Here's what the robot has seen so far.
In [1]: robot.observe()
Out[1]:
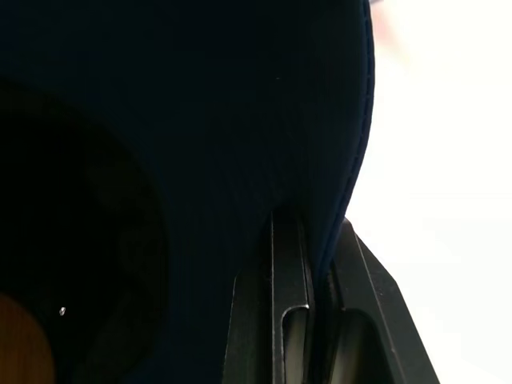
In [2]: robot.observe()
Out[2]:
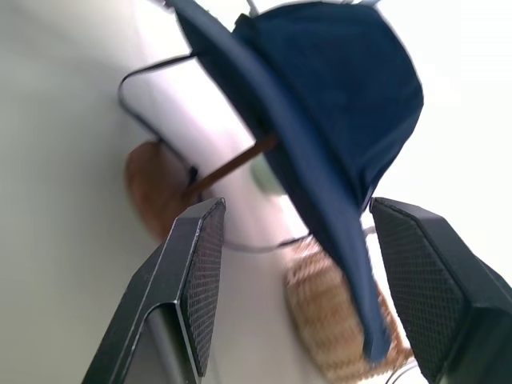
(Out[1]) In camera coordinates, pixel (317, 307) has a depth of 6.4 cm.
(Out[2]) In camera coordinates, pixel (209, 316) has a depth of 7.8 cm.
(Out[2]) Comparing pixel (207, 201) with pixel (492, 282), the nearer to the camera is pixel (492, 282).
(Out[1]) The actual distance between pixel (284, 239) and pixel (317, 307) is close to 1.6 cm.
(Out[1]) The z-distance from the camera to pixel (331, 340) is 6.1 cm.
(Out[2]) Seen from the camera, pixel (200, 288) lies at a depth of 7.1 cm.
